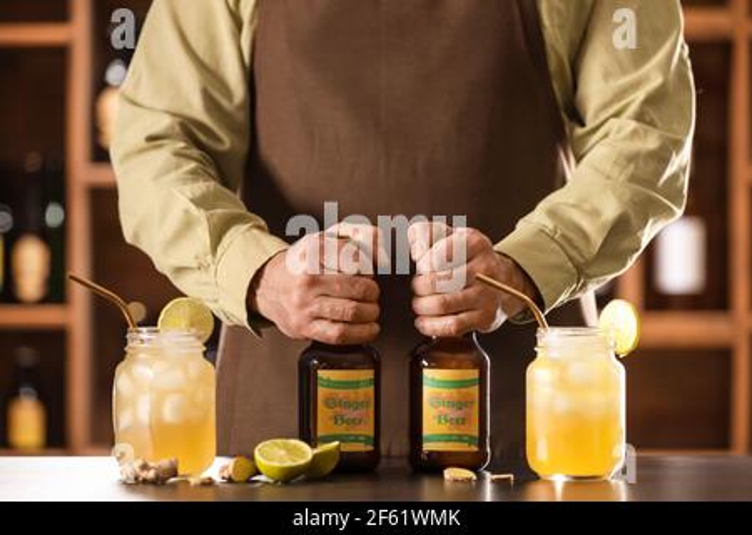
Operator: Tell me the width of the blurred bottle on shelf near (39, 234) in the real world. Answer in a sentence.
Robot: The breadth of the blurred bottle on shelf near (39, 234) is about 9.3 centimeters.
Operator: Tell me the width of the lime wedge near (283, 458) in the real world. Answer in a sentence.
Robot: The breadth of the lime wedge near (283, 458) is about 5.1 centimeters.
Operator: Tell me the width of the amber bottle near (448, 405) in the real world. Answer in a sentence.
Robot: The breadth of the amber bottle near (448, 405) is about 7.3 centimeters.
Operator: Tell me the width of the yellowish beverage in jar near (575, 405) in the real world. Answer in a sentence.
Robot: The breadth of the yellowish beverage in jar near (575, 405) is about 8.9 centimeters.
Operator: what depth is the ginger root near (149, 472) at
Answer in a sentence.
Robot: From the lens, the ginger root near (149, 472) is about 186.6 centimeters away.
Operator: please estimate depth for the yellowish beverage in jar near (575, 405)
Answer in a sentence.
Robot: Seen from the camera, the yellowish beverage in jar near (575, 405) lies at a depth of 188.6 centimeters.
